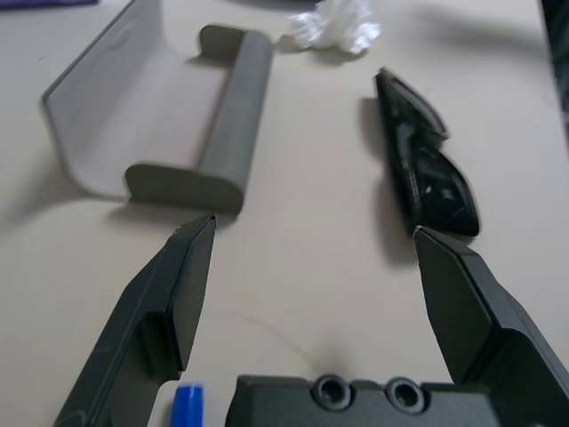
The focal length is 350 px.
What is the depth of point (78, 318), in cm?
15.0
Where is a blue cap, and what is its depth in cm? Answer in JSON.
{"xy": [188, 400], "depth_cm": 12.6}
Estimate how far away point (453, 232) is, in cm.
18.6
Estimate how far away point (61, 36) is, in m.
0.28
